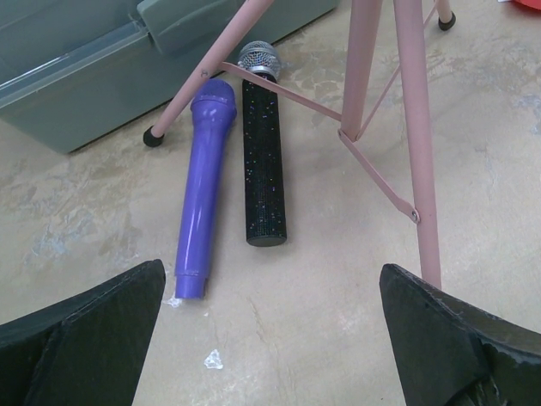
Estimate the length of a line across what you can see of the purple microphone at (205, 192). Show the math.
Real size: about 22.9 cm
Edges: (195, 297), (216, 79)
Apparent size = sqrt((216 - 195)^2 + (297 - 79)^2) = 219 px
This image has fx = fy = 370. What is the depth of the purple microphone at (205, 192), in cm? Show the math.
Depth = focal length * real size / apparent size = 370 * 22.9 / 219 = 38.7 cm
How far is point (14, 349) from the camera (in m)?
0.07
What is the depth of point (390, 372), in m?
0.32
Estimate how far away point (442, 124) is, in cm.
41.0
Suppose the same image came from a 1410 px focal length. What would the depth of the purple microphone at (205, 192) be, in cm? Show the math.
Depth = focal length * real size / apparent size = 1410 * 22.9 / 219 = 147.4 cm
